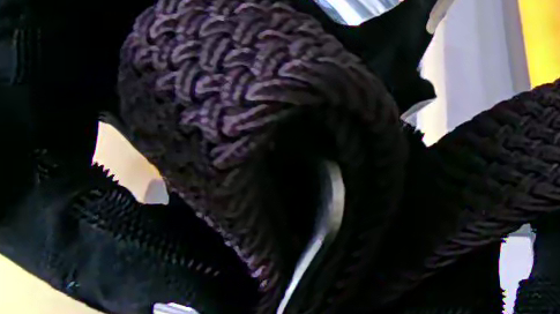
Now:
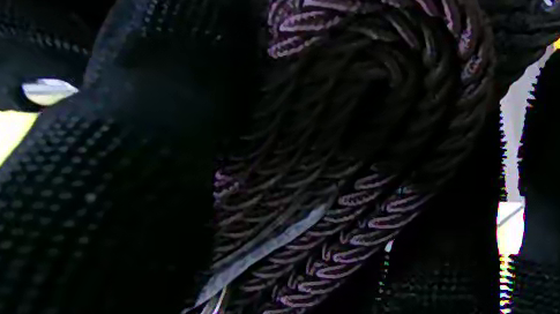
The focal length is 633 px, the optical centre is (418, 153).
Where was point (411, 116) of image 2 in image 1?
moved
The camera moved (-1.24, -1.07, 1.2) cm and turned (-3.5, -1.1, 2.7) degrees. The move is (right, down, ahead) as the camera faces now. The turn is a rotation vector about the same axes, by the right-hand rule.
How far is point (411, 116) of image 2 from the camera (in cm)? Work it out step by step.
Match in image 1: it moved, so can't triangulate
Depth ≈ 9.8 cm
